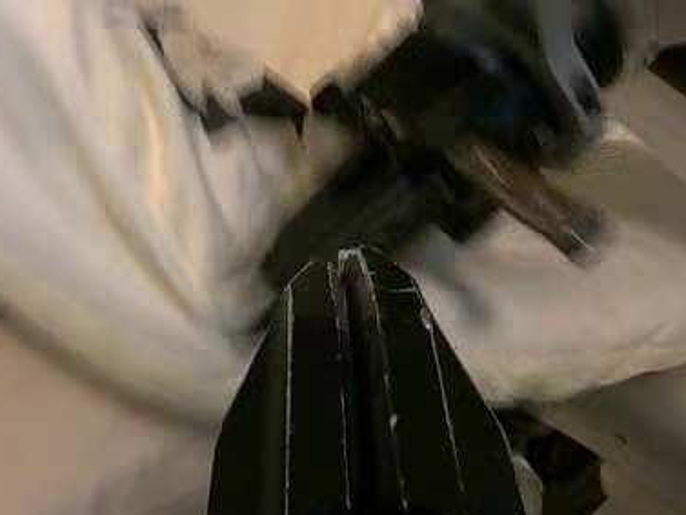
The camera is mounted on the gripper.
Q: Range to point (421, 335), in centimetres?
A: 8.2 centimetres
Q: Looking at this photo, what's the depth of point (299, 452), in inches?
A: 2.9 inches
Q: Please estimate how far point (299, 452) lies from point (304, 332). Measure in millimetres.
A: 16 millimetres
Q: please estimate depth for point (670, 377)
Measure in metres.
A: 0.335 metres
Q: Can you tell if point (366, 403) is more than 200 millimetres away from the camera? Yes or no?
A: no
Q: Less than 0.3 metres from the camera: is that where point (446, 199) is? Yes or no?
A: yes
